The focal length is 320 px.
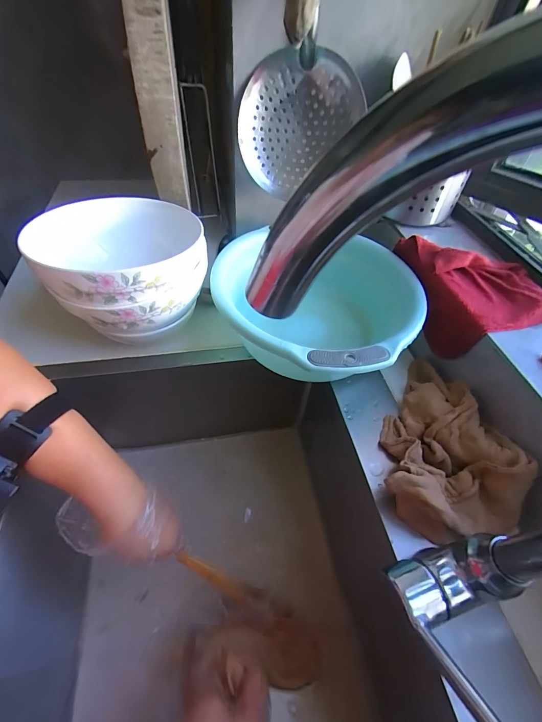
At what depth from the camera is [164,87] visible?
34.2 cm

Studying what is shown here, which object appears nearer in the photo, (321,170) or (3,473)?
(321,170)

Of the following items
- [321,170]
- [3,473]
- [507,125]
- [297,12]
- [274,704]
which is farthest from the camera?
[274,704]

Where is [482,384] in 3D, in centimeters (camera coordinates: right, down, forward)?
(23.4, 2.6, 35.4)

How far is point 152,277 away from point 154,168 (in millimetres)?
212

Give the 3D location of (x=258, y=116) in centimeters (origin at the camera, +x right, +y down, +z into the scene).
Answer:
(-1.6, -33.2, 43.4)

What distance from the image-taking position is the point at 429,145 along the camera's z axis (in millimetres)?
75

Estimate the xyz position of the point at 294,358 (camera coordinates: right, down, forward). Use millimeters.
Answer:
(24, -2, 317)

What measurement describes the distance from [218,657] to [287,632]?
0.328 feet

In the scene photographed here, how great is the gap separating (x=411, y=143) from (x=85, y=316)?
0.337 m

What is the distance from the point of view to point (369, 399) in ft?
1.327

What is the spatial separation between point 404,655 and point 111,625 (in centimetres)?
35.9

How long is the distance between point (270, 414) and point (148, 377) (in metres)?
0.212

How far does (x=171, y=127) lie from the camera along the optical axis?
377mm

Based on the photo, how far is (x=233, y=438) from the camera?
1.887 feet

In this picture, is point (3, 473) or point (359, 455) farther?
point (359, 455)

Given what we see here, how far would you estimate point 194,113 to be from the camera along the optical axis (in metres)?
0.535

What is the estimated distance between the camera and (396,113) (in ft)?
0.243

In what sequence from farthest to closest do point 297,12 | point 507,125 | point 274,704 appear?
point 274,704, point 297,12, point 507,125

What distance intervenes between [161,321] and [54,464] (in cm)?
16.9

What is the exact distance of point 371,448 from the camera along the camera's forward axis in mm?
365

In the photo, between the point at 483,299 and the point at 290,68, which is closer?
the point at 483,299

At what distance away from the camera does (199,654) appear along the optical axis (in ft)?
1.132
